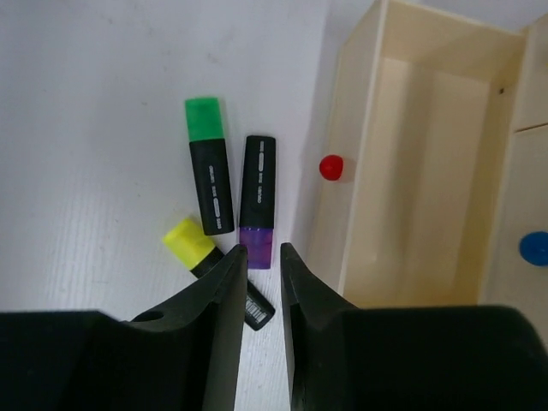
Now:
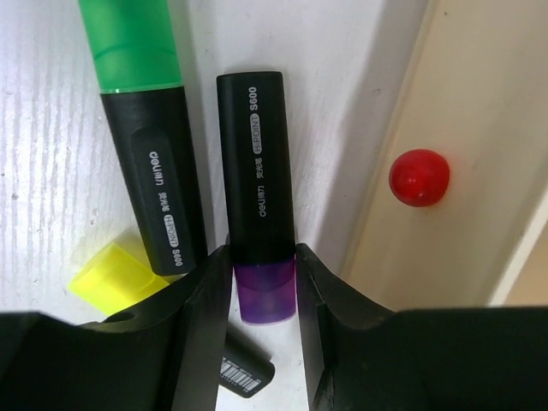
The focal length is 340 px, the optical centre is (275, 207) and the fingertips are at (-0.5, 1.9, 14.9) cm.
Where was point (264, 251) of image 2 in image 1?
[259, 222]
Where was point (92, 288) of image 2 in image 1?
[172, 240]
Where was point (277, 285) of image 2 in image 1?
[266, 243]
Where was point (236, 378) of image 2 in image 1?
[251, 310]
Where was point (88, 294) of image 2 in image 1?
[170, 243]
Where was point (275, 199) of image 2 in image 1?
[266, 194]
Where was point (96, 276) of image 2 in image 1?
[175, 233]
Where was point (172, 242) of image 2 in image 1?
[216, 214]
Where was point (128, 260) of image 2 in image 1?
[192, 226]
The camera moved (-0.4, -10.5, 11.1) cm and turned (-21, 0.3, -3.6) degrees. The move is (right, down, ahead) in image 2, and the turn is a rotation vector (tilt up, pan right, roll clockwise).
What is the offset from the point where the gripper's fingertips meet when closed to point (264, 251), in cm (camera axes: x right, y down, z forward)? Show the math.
Same point in image 1: (259, 222)
Lens distortion: small
With the camera's turn undone = (259, 222) rotated by (21, -0.3, 3.6) degrees = (259, 92)
Shift in y = 92 - 251 = -159 px
Pixels from centre = 92 - 207 = -115 px
Depth = (focal length * move down - pixels from centre * move ahead) / shift = (340 * (-10.5) - (-115) * 11.1) / (-159) = (-3570 - (-1276.5)) / (-159) = -2293.5 / (-159) = 14.4 cm
Right of the camera = (x - centre x) * depth / focal length = (264 - 275) * 14.4 / 340 = -0.5 cm
Down from the camera = (y - centre y) * depth / focal length = (251 - 207) * 14.4 / 340 = 1.9 cm
Offset = (right, down, depth) - fingertips = (-0.5, 1.9, 14.4) - (-0.5, 1.9, 14.9) = (0.0, 0.0, -0.5) cm
Would the fingertips close on that exact spot? yes
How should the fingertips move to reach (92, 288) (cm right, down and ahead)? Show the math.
Same point in image 1: (172, 240)
Lens distortion: small
With the camera's turn undone = (172, 240) rotated by (21, -0.3, 3.6) degrees = (168, 106)
Shift in y = 106 - 288 = -182 px
Pixels from centre = 106 - 207 = -101 px
Depth = (focal length * move down - pixels from centre * move ahead) / shift = (340 * (-10.5) - (-101) * 11.1) / (-182) = (-3570 - (-1121.1)) / (-182) = -2448.9 / (-182) = 13.5 cm
Right of the camera: about -7.4 cm
Down from the camera: about 3.3 cm
Offset = (right, down, depth) - fingertips = (-7.4, 3.3, 13.5) - (-0.5, 1.9, 14.9) = (-6.9, 1.4, -1.4) cm
Would the fingertips close on that exact spot? no
